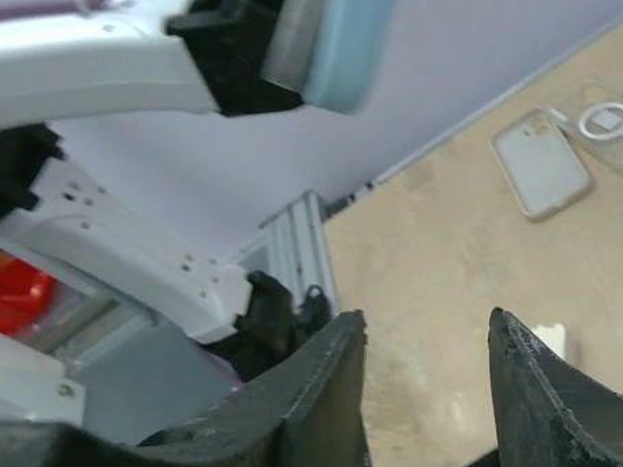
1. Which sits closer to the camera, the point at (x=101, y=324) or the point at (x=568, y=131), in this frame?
the point at (x=568, y=131)
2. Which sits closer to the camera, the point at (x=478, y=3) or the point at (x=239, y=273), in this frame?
the point at (x=239, y=273)
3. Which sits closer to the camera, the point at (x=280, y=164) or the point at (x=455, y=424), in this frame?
the point at (x=455, y=424)
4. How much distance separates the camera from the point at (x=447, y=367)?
approximately 55.8 centimetres
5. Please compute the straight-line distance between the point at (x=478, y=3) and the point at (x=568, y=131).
approximately 20.6 centimetres
